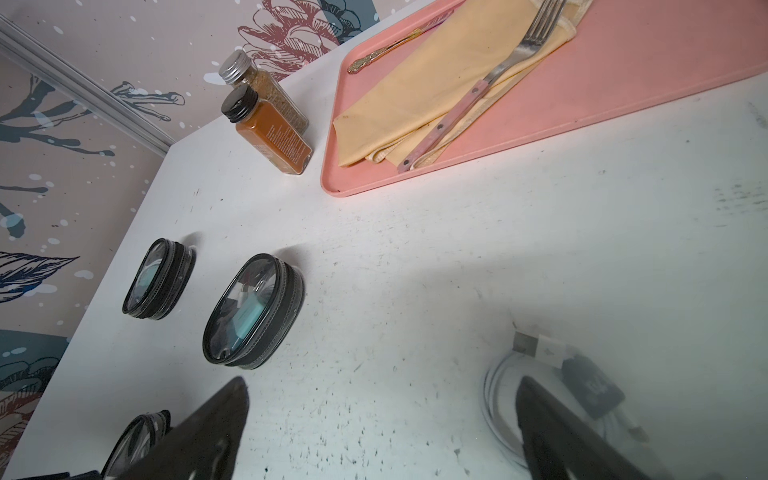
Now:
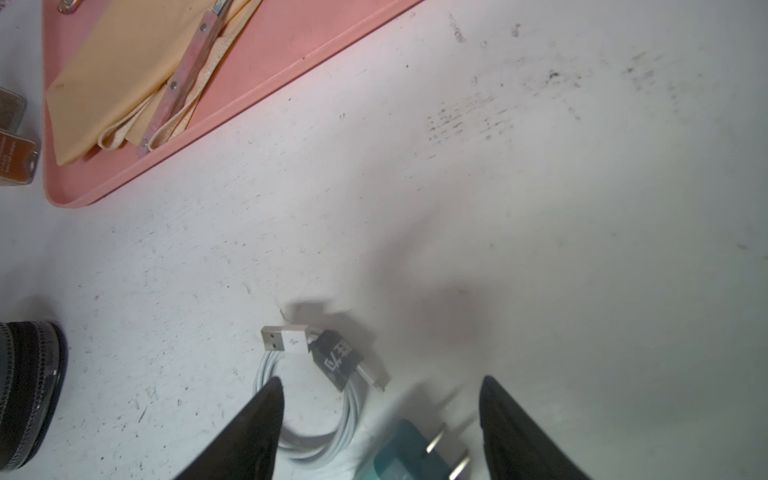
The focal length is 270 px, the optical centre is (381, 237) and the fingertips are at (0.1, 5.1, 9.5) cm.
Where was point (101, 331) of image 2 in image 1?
[334, 289]
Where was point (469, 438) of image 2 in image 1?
out of view
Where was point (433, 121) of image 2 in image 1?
[723, 193]
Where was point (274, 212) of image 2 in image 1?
[516, 238]
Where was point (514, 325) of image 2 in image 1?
out of view
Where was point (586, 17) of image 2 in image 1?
out of view
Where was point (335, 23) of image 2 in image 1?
[603, 98]
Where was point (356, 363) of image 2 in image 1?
[618, 400]
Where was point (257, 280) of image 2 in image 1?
[490, 289]
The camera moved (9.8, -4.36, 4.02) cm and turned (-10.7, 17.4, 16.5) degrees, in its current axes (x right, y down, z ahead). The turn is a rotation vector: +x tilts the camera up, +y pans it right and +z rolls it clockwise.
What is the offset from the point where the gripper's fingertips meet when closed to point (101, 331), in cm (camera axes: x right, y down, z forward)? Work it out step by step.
Match in image 1: (334, 289)
Lens distortion: small
Corrected for the turn = (334, 289) rotated by (10.7, -17.4, -16.5) degrees = (257, 265)
Shift in x = 257 - 101 = 156 px
Pixels from centre = 257 - 381 = -124 px
Depth = (focal length * move right - pixels from centre * move ahead) / shift = (270 * 9.8 - (-124) * 4.02) / 156 = (2646 - (-498.48)) / 156 = 3144.48 / 156 = 20.2 cm
Right of the camera ~ -21.1 cm
Down from the camera ~ 6.6 cm
From the fingertips = (right, down, depth) - fingertips = (-21.1, 6.6, 20.2) - (0.1, 5.1, 9.5) = (-21.2, 1.5, 10.7) cm
If I closed now, would that point be between the fingertips? no
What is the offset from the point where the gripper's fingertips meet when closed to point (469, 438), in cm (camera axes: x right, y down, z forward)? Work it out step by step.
Match in image 1: out of view, so can't triangulate
Estimated depth ~ 12.7 cm
Right of the camera ~ 4.2 cm
Down from the camera ~ 8.9 cm
From the fingertips = (right, down, depth) - fingertips = (4.2, 8.9, 12.7) - (0.1, 5.1, 9.5) = (4.1, 3.8, 3.2) cm
If I closed now, would that point be between the fingertips? no
